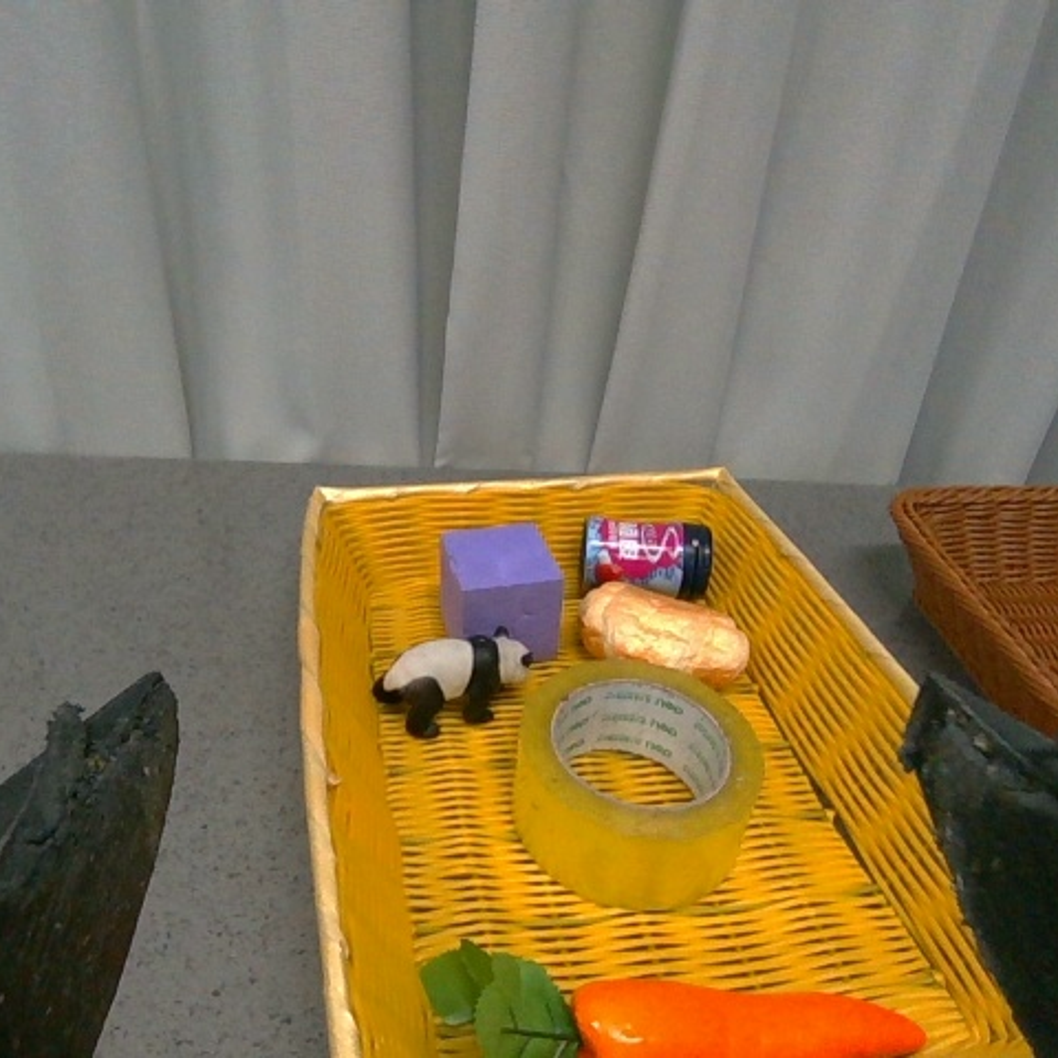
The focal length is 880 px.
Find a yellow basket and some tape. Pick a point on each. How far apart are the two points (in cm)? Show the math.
Yellow basket: at (838, 902), depth: about 39.3 cm
Tape: at (642, 858), depth: about 36.9 cm
Difference in the image plane: about 9.8 cm
Depth difference = 39.3 - 36.9 = 2.4 cm
Total distance = sqrt(difference in the image plane^2 + depth difference^2) = sqrt(9.8^2 + 2.4^2) = 10.1 cm
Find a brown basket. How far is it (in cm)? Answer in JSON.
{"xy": [1034, 574], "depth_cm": 61.9}
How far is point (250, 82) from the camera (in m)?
0.577
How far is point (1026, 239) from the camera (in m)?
0.655
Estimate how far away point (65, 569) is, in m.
0.591
